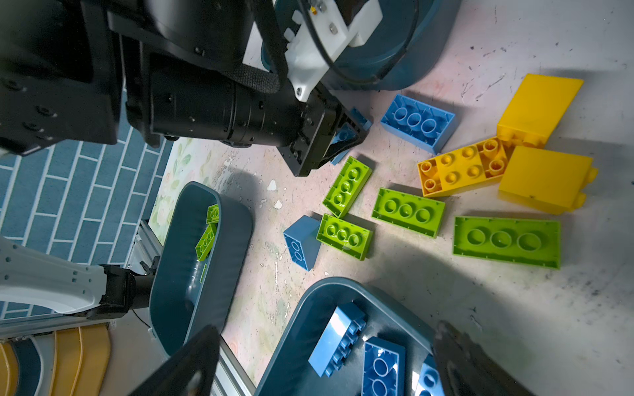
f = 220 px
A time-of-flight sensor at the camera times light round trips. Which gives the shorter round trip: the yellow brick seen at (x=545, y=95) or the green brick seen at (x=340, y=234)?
the yellow brick
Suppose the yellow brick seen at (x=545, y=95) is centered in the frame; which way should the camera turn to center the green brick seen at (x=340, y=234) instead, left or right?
left
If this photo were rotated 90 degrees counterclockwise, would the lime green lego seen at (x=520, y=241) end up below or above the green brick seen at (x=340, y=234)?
above
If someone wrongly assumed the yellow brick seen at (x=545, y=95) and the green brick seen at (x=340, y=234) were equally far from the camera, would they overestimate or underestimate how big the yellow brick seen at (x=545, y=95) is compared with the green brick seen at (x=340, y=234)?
overestimate
